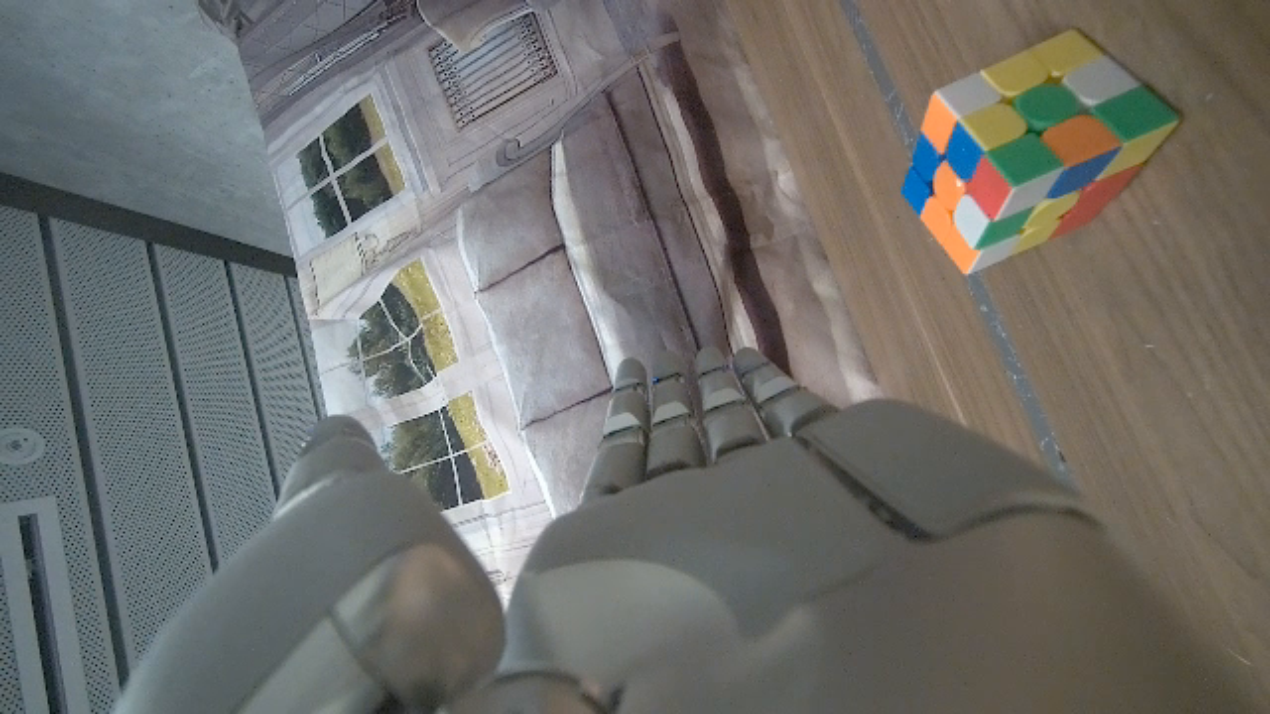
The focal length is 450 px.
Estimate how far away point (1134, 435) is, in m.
0.215
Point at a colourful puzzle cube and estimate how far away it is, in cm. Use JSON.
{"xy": [1046, 127], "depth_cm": 16.5}
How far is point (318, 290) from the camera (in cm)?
77.6
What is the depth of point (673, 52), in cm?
59.5
